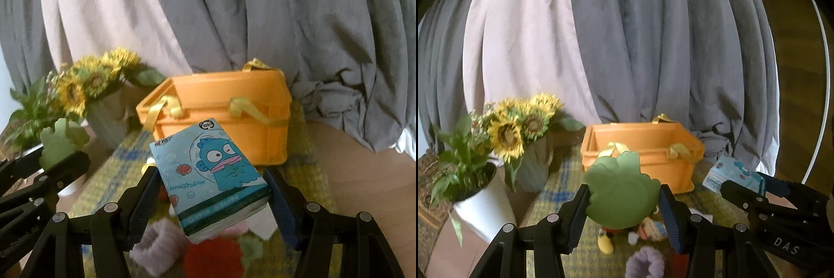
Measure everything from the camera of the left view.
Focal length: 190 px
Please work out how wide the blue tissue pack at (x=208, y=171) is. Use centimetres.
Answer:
Approx. 5 centimetres.
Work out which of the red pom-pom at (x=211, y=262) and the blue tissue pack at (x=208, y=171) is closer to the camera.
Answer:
The blue tissue pack.
